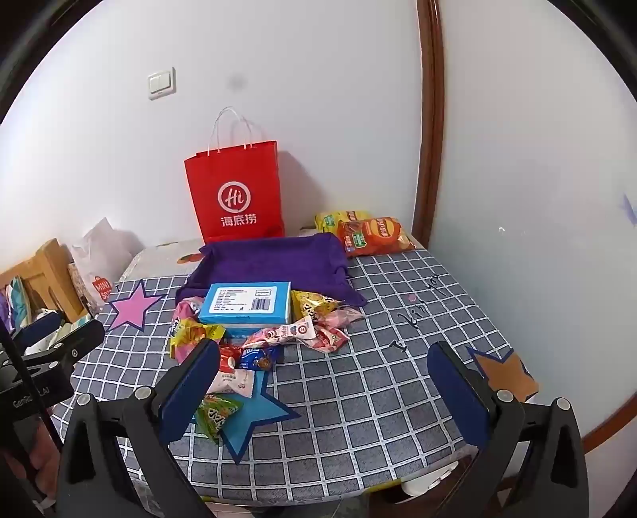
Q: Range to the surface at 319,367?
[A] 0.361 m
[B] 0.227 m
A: [A] 0.361 m
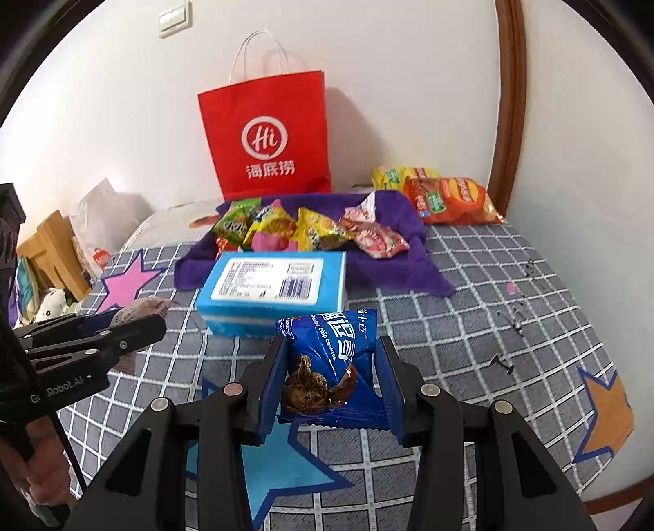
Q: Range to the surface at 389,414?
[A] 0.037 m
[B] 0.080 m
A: [B] 0.080 m
